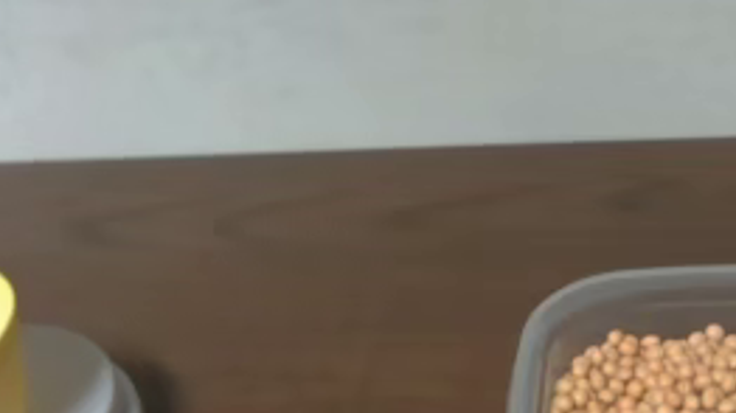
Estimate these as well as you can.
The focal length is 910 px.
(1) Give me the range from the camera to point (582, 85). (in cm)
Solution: 58.5
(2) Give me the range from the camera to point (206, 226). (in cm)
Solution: 58.2
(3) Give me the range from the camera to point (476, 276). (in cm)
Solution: 47.0
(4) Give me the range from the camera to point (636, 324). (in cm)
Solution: 30.7
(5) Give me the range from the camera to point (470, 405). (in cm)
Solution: 38.0
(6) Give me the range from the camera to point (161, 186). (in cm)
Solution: 64.8
